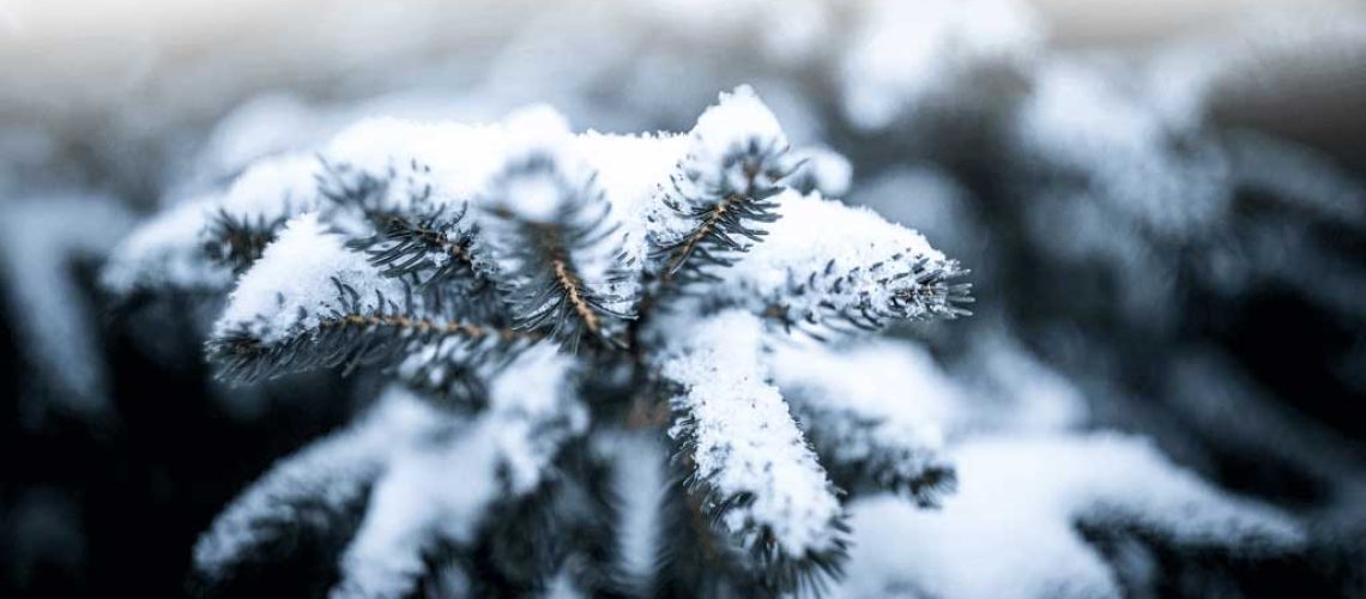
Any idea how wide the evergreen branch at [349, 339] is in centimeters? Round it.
3 cm.
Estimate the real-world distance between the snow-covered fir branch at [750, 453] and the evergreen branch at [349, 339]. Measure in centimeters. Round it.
14 cm.
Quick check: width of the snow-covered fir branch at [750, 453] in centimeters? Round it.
4 cm.
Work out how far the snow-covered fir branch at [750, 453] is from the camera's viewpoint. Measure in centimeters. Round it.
24 cm.
